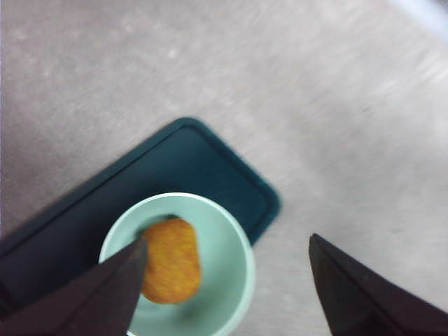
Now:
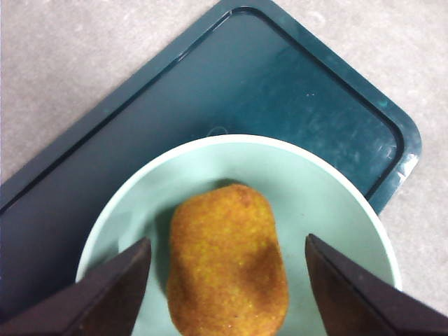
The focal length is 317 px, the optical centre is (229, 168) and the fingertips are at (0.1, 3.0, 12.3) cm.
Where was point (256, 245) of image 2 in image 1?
[186, 246]
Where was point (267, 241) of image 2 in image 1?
[192, 245]
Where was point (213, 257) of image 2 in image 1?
[165, 251]
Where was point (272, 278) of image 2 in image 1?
[193, 262]
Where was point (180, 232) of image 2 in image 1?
[149, 238]
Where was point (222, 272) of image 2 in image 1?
[168, 258]
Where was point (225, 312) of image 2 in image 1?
[168, 277]
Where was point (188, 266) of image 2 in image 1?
[151, 254]
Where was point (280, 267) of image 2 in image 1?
[197, 258]
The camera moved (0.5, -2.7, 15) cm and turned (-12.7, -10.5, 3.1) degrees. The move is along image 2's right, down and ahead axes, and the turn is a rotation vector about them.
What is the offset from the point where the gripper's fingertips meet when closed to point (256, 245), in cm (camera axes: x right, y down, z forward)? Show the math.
Same point in image 1: (186, 246)
Lens distortion: small
With the camera's turn undone = (186, 246) rotated by (12.7, 10.5, -3.1) degrees = (247, 174)
Disparity in y = 174 − 245 = -71 px
Pixels from centre = 174 − 168 = 6 px
Depth = (focal length × move down − pixels from centre × move ahead) / disparity = (317 × (-2.7) − 6 × 15) / (-71) = (-855.9 − 90) / (-71) = -945.9 / (-71) = 13.3 cm
Right of the camera = (x − centre x) × depth / focal length = (256 − 229) × 13.3 / 317 = 1.1 cm
Down from the camera = (y − centre y) × depth / focal length = (245 − 168) × 13.3 / 317 = 3.2 cm
From the fingertips = (right, down, depth) − fingertips = (1.1, 3.2, 13.3) − (0.1, 3.0, 12.3) = (1.0, 0.2, 1.0) cm
Is that point where the fingertips would close? maybe
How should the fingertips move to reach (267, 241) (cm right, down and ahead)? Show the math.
Same point in image 1: (192, 245)
Lens distortion: small
With the camera's turn undone = (192, 245) rotated by (12.7, 10.5, -3.1) degrees = (253, 173)
Disparity in y = 173 − 241 = -68 px
Pixels from centre = 173 − 168 = 5 px
Depth = (focal length × move down − pixels from centre × move ahead) / disparity = (317 × (-2.7) − 5 × 15) / (-68) = (-855.9 − 75) / (-68) = -930.9 / (-68) = 13.7 cm
Right of the camera = (x − centre x) × depth / focal length = (267 − 229) × 13.7 / 317 = 1.6 cm
Down from the camera = (y − centre y) × depth / focal length = (241 − 168) × 13.7 / 317 = 3.2 cm
From the fingertips = (right, down, depth) − fingertips = (1.6, 3.2, 13.7) − (0.1, 3.0, 12.3) = (1.5, 0.2, 1.4) cm
Is that point where the fingertips would close? maybe
